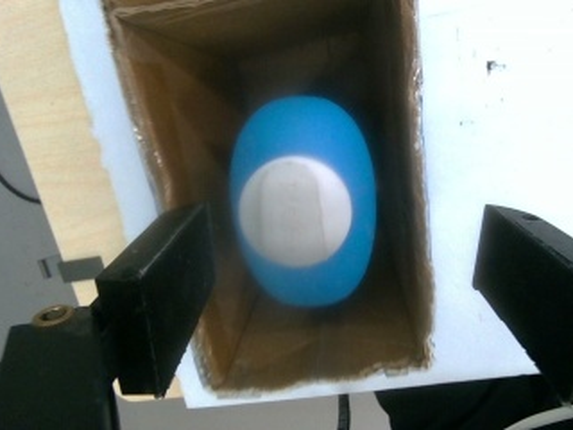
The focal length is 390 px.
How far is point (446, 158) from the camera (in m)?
0.292
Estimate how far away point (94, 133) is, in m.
0.311
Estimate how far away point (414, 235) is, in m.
0.146
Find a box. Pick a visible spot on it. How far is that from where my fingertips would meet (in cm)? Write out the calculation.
Where the fingertips would meet: pixel (339, 241), depth ≈ 11.4 cm
Box: pixel (212, 56), depth ≈ 22.4 cm
Ahead = object depth - fingertip depth = 22.4 - 11.4 = 11.0 cm
Right of the fingertips ≈ -6.4 cm
Down from the fingertips ≈ -9.9 cm
Total distance = √(ahead² + right² + down²) = √(11.0² + (-6.4)² + (-9.9)²) = 16.1 cm
